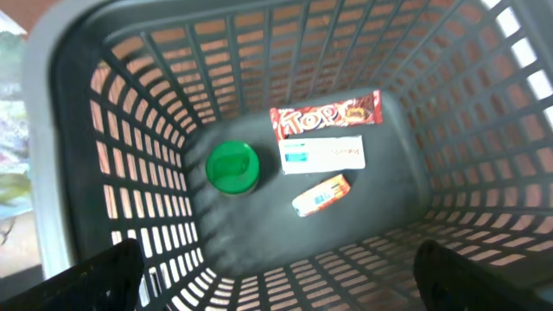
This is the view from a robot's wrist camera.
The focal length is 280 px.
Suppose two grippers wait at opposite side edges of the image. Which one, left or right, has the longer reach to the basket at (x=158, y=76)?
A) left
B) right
B)
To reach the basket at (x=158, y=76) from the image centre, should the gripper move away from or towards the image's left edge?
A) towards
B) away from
A)
